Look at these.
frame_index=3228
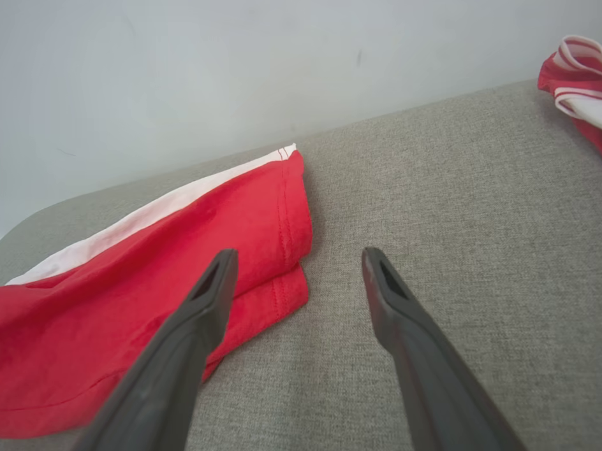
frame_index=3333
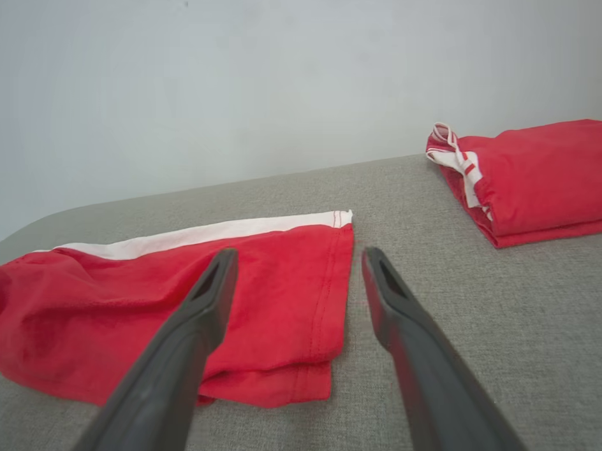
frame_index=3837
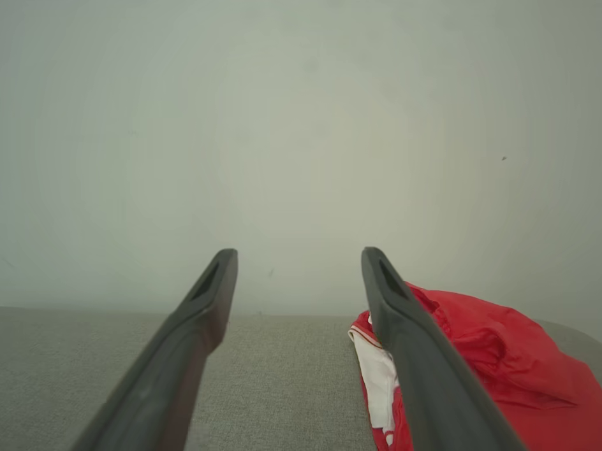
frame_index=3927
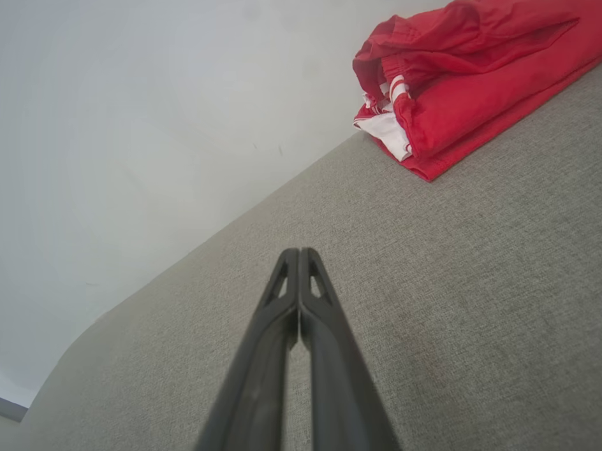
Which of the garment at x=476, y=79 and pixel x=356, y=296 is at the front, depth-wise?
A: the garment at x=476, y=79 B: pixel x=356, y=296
B
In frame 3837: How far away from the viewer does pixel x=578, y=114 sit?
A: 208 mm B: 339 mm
B
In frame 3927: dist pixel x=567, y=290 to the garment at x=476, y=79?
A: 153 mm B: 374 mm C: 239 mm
A
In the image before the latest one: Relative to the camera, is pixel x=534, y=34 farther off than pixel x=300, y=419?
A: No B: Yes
B
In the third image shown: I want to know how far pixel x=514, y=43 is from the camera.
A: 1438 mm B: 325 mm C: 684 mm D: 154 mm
B
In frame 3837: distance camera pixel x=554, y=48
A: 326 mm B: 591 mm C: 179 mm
A
